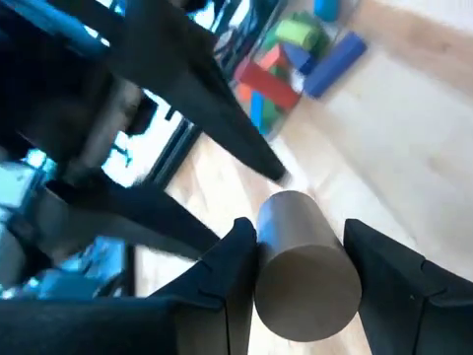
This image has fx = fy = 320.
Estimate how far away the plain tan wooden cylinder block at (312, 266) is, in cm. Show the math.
Actual size ≈ 2.5 cm
Opposite edges: (259, 266), (354, 266)
Size in the image = 354 − 259 = 95 px
Distance from the camera = focal length × actual size ÷ size in the image = 320 × 2.5 ÷ 95 = 8.4 cm
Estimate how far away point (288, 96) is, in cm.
37.4
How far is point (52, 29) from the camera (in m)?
0.133
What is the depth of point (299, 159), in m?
0.345
